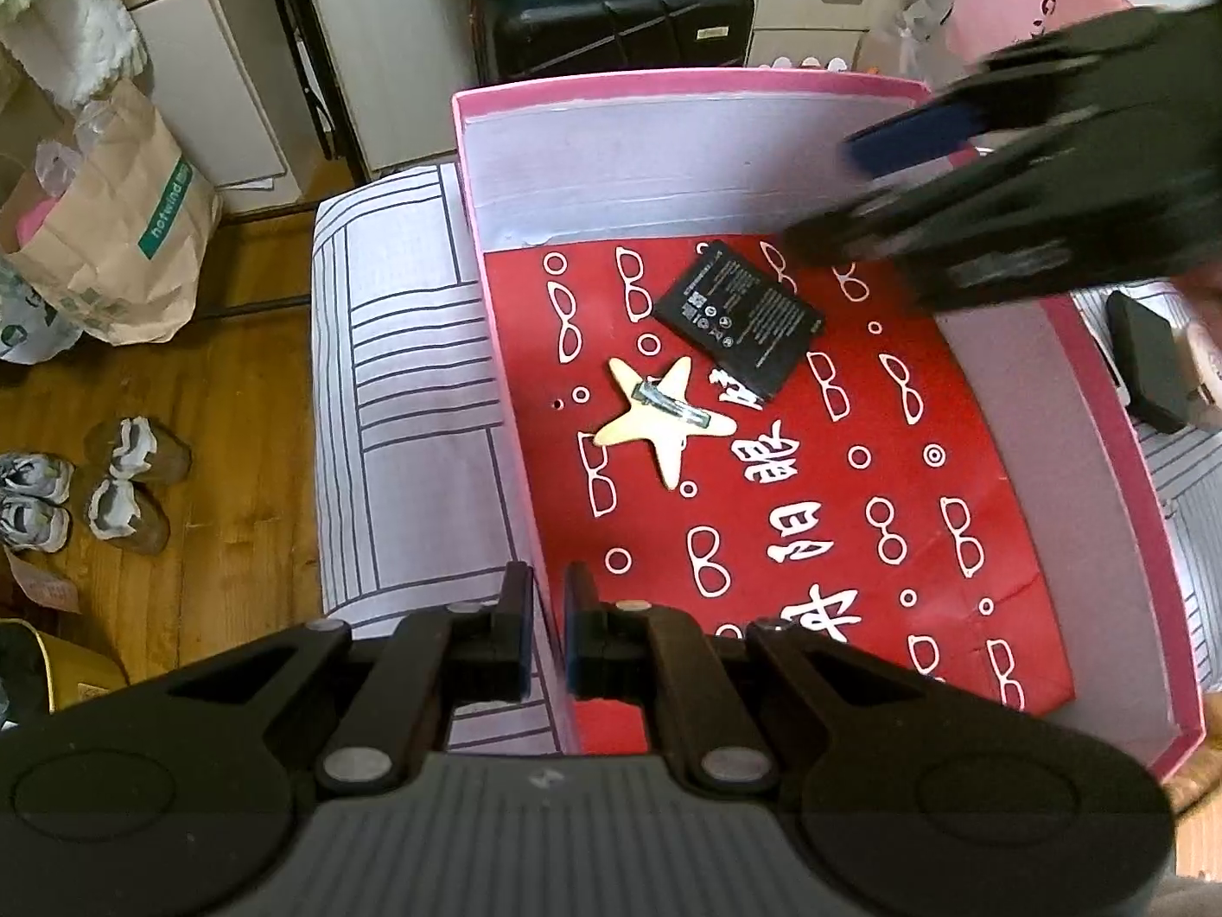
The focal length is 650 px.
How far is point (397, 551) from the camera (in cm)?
25.6
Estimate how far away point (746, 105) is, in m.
0.222
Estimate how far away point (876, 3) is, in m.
0.870
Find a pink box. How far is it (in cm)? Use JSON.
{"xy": [673, 82], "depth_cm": 21.1}
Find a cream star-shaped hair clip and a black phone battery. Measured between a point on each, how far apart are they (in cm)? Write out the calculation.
Cream star-shaped hair clip: pixel (662, 422), depth: about 24.8 cm
Black phone battery: pixel (742, 320), depth: about 25.7 cm
Offset across the image: about 5.6 cm
Depth offset = 25.7 - 24.8 = 0.9 cm
Total distance = sqrt(offset across the image^2 + depth offset^2) = sqrt(5.6^2 + 0.9^2) = 5.7 cm
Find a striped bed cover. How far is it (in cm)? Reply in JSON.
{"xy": [397, 378], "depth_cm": 28.8}
